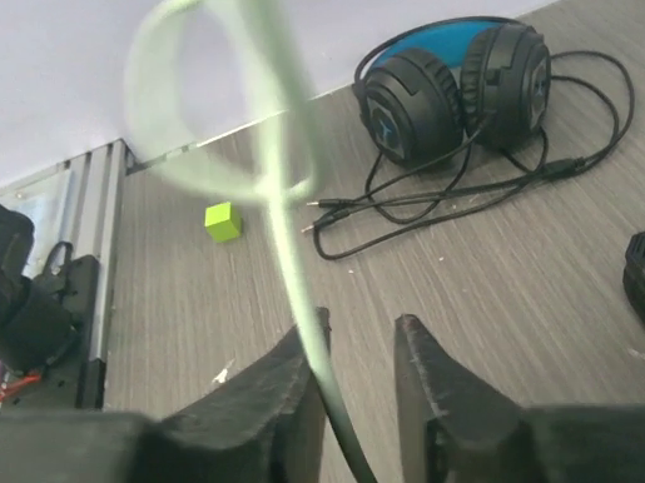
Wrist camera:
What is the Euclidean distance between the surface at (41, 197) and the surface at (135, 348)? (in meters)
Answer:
0.317
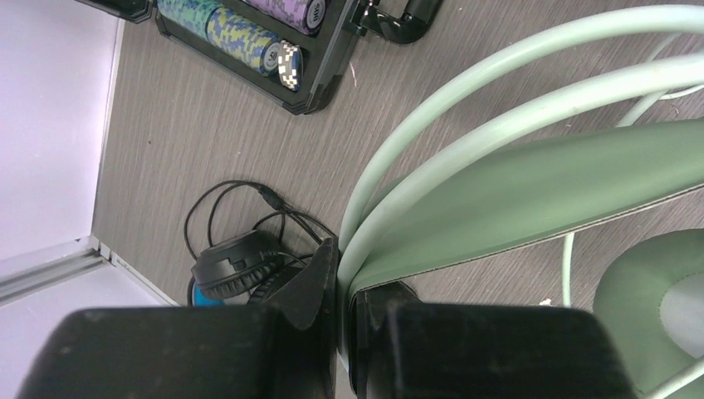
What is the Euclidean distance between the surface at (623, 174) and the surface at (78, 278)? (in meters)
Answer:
0.776
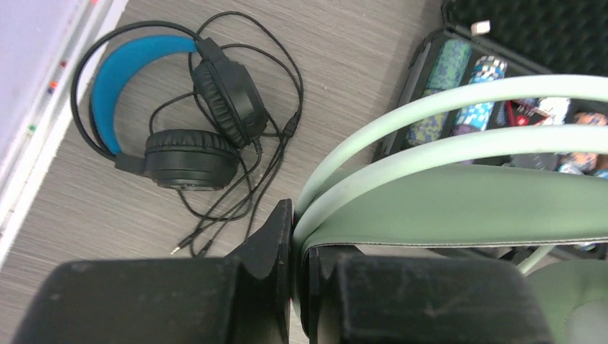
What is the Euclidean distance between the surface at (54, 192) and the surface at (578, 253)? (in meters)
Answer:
0.659
